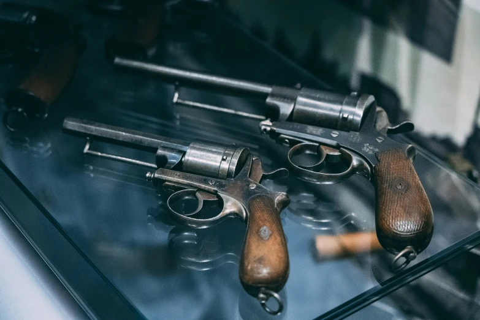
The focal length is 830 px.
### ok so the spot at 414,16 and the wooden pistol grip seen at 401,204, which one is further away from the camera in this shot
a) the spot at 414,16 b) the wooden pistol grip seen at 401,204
a

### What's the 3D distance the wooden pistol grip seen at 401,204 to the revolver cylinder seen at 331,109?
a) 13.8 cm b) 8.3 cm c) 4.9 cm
a

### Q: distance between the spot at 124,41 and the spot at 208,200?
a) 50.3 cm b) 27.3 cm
b

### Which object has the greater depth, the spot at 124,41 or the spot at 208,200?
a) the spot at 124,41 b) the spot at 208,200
a

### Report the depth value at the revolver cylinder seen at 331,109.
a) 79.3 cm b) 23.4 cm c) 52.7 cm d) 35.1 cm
a

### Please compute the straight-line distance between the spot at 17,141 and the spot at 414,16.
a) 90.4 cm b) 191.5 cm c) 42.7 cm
c

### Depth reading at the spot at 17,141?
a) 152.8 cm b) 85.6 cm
b

